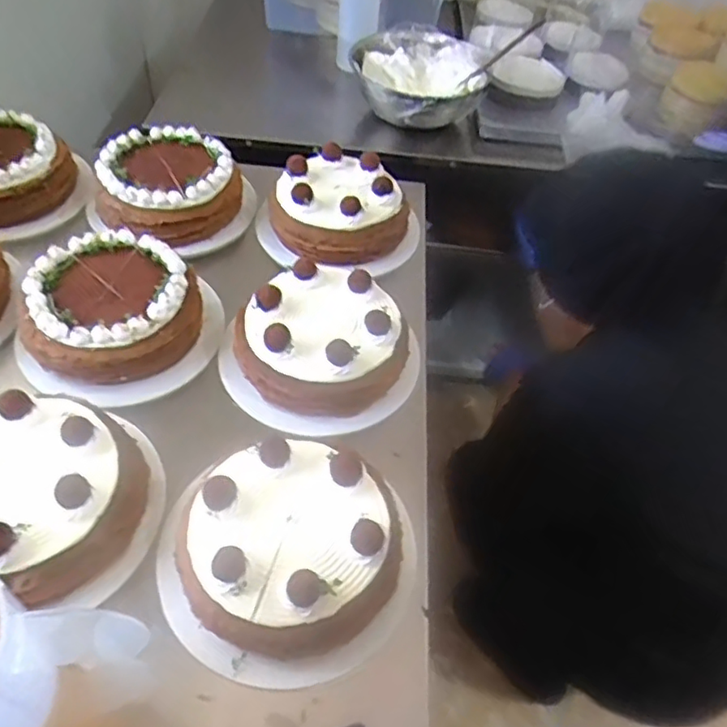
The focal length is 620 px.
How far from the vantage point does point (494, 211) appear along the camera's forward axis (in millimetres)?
1092

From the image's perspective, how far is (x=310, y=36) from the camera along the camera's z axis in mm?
1236

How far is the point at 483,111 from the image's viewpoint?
1022 millimetres

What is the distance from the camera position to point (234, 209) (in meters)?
0.795

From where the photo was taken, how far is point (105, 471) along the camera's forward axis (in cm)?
50.1

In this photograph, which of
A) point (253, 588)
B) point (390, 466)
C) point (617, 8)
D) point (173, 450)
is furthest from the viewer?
point (617, 8)

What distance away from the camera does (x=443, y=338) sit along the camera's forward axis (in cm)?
151.9

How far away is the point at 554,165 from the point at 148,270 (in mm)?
678

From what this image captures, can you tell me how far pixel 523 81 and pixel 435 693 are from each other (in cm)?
111.7

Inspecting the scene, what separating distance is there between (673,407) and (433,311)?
0.575 meters

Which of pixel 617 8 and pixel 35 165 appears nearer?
pixel 35 165

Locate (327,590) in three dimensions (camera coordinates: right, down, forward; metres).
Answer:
(-0.026, 0.164, 0.445)

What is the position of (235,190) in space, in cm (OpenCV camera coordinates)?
(-16.4, -22.3, 79.1)

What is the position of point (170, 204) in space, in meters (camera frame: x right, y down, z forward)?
(-0.229, -0.190, 0.732)

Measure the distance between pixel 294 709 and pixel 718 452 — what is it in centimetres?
107.3

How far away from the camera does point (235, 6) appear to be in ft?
4.243

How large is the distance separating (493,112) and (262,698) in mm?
928

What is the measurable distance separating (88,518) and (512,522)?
2.065 feet

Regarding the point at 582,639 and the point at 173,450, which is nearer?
the point at 173,450

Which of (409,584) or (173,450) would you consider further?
(173,450)

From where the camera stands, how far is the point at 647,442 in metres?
1.237

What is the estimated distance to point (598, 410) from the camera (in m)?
1.211

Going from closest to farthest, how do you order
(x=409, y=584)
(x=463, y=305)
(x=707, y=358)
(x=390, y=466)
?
(x=409, y=584), (x=390, y=466), (x=707, y=358), (x=463, y=305)
